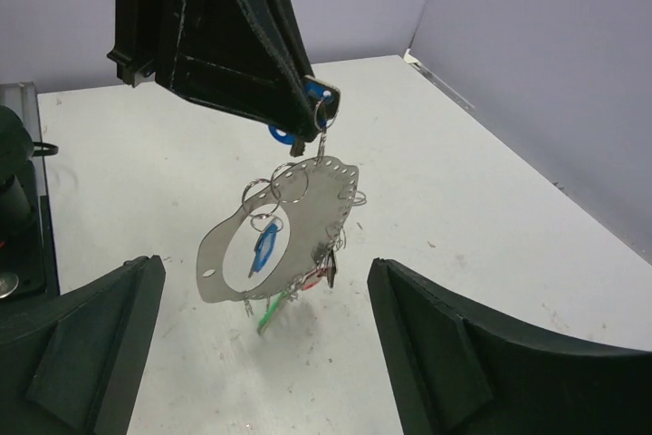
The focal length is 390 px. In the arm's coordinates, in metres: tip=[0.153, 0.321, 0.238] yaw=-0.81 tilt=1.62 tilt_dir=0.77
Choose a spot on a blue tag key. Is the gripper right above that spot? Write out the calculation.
Blue tag key: pixel (314, 94)
Going straight down, the gripper lands: below the picture
Error right in the picture ≈ 0.021 m
Error up in the picture ≈ 0.092 m
Picture right, in the arm's axes = (cos(yaw), sin(yaw)) = (cos(-0.81), sin(-0.81)) = (0.689, -0.724)
Picture up, in the arm's axes = (-sin(yaw), cos(yaw)) = (0.724, 0.689)
Move = error right × picture right + error up × picture up = 0.021 × (0.689, -0.724) + 0.092 × (0.724, 0.689) = (0.081, 0.048) m
Goal = tip + move = (0.153, 0.321) + (0.081, 0.048) = (0.234, 0.369) m
Distance to move = √(0.081² + 0.048²) = 0.094 m
Lined up (within 0.02 m)? 0.094 ≥ 0.02, so no
